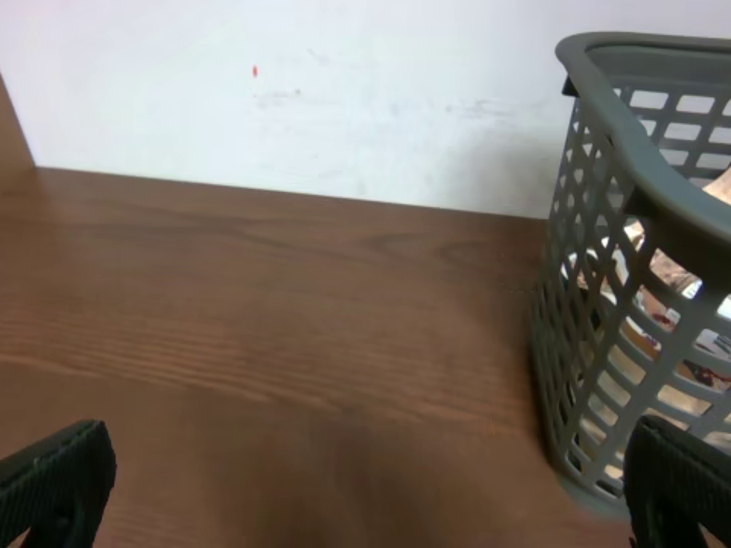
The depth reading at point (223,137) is 660mm.
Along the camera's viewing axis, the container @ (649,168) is 215mm out.
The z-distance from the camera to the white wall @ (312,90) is 608mm.
